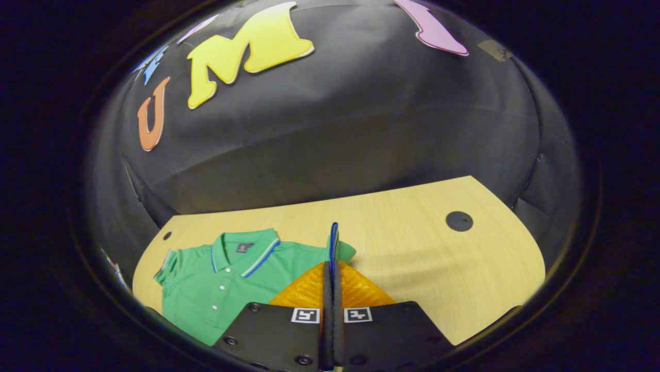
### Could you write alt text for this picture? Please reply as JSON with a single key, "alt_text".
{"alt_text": "Fisheye view from a gripper over a pale wooden table with a green polo shirt on it, and colorful letters on a dark backdrop behind."}

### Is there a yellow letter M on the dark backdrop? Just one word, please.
Yes

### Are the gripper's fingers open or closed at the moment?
The gripper looks closed, with its fingers pressed together.

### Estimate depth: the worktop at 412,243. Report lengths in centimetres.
The depth is 20.9 centimetres.

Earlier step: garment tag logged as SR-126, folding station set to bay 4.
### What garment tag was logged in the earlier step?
SR-126

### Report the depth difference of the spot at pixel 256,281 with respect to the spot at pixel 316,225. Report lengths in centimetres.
-9.5 centimetres.

